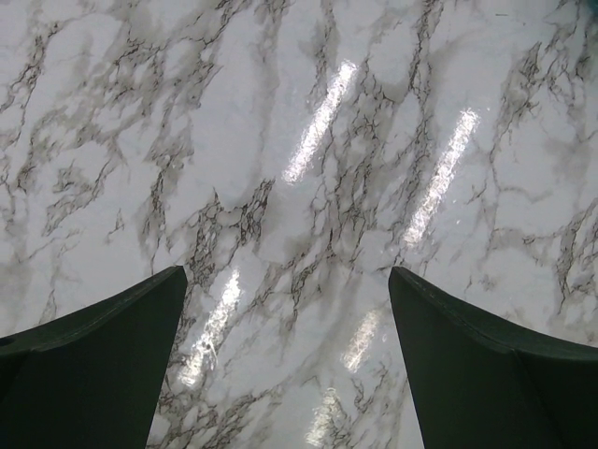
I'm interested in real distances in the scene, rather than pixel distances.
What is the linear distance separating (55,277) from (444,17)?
1.500 ft

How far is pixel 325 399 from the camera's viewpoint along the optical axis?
1.148 feet

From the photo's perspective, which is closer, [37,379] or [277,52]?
[37,379]

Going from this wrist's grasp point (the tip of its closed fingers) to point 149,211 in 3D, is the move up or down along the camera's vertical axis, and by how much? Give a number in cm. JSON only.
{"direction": "up", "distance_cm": 3.5}

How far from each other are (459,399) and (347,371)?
284 mm

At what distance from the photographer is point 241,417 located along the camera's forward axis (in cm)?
34.5

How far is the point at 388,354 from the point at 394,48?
0.996 feet

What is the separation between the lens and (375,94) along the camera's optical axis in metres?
0.361

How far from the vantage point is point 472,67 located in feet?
1.207

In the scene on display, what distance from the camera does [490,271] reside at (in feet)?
1.191

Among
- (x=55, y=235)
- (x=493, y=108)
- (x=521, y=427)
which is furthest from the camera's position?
(x=493, y=108)

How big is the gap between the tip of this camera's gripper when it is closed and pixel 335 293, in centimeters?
21.2

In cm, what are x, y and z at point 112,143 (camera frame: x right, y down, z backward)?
(-17.9, -8.1, -34.5)

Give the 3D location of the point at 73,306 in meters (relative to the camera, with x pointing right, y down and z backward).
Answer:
(-0.213, 0.072, -0.338)

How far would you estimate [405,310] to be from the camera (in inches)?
5.06

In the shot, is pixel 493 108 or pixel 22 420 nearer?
pixel 22 420

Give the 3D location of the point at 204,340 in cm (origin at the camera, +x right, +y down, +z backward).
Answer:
(-9.2, 10.5, -34.5)

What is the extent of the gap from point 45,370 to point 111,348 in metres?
0.024

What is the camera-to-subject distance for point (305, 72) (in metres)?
0.358

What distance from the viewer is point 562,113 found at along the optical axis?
37.2 centimetres

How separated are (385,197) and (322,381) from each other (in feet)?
0.614

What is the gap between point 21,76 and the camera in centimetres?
34.2

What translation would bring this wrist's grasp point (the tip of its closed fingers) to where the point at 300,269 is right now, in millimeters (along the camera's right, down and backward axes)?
(5, 20, -203)

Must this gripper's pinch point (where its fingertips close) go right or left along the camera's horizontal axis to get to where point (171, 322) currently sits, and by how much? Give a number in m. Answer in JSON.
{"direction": "left", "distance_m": 0.042}

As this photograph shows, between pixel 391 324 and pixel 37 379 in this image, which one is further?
pixel 391 324

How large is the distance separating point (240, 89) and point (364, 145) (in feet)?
0.435

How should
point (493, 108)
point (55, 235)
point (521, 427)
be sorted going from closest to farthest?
point (521, 427) → point (55, 235) → point (493, 108)
